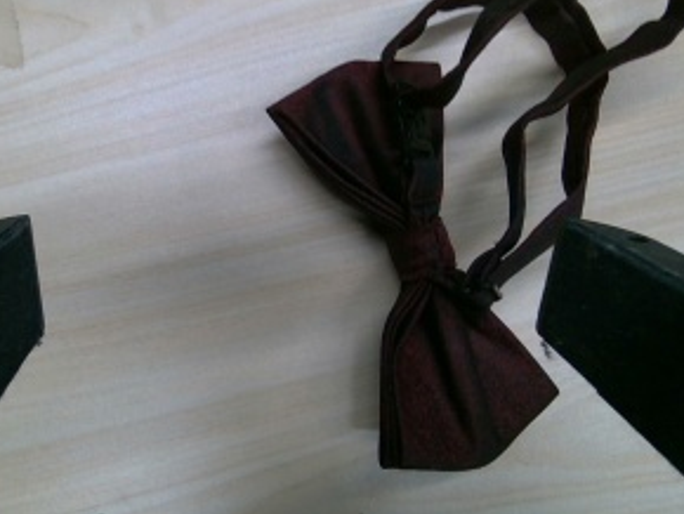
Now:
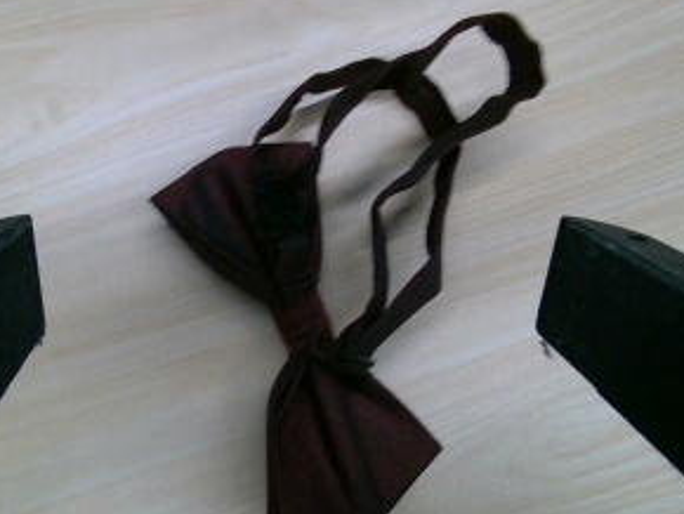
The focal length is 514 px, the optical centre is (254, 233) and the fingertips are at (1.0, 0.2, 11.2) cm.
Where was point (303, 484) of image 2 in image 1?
[422, 415]
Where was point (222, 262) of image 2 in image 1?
[344, 182]
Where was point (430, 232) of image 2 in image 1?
[570, 165]
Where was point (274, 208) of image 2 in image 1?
[407, 126]
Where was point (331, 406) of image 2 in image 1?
[452, 339]
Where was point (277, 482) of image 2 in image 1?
[396, 410]
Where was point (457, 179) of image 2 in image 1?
[601, 111]
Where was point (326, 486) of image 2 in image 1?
[444, 420]
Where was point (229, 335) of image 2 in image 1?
[342, 260]
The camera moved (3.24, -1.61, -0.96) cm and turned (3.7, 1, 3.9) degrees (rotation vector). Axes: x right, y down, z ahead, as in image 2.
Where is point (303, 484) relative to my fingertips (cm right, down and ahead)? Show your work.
In image 1: (422, 415)
Lens distortion: small
With the camera's turn undone = (422, 415) rotated by (-3.7, -1, -3.9) degrees = (429, 440)
Disparity in x = 429 − 303 = 126 px
Pixels from centre = 429 − 254 = 175 px
Depth = (focal length × move right − pixels from centre × move ahead) ÷ disparity = (514 × 3.24 − 175 × (-0.96)) ÷ 126 = (1665.36 − (-168)) ÷ 126 = 1833.36 ÷ 126 = 14.6 cm
Right of the camera = (x − centre x) × depth ÷ focal length = (303 − 254) × 14.6 ÷ 514 = 1.4 cm
Down from the camera = (y − centre y) × depth ÷ focal length = (484 − 233) × 14.6 ÷ 514 = 7.1 cm
From the fingertips = (right, down, depth) − fingertips = (1.4, 7.1, 14.6) − (1.0, 0.2, 11.2) = (0.4, 6.9, 3.4) cm
Would the fingertips close on that exact spot? no
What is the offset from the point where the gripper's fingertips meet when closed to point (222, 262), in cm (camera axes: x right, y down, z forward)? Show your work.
In image 1: (344, 182)
Lens distortion: small
With the camera's turn undone = (344, 182) rotated by (-3.7, -1, -3.9) degrees = (332, 210)
Disparity in x = 332 − 222 = 110 px
Pixels from centre = 332 − 254 = 78 px
Depth = (focal length × move right − pixels from centre × move ahead) ÷ disparity = (514 × 3.24 − 78 × (-0.96)) ÷ 110 = (1665.36 − (-74.88)) ÷ 110 = 1740.24 ÷ 110 = 15.8 cm
Right of the camera = (x − centre x) × depth ÷ focal length = (222 − 254) × 15.8 ÷ 514 = -1.0 cm
Down from the camera = (y − centre y) × depth ÷ focal length = (262 − 233) × 15.8 ÷ 514 = 0.9 cm
From the fingertips = (right, down, depth) − fingertips = (-1.0, 0.9, 15.8) − (1.0, 0.2, 11.2) = (-2.0, 0.7, 4.6) cm
Would the fingertips close on that exact spot? no
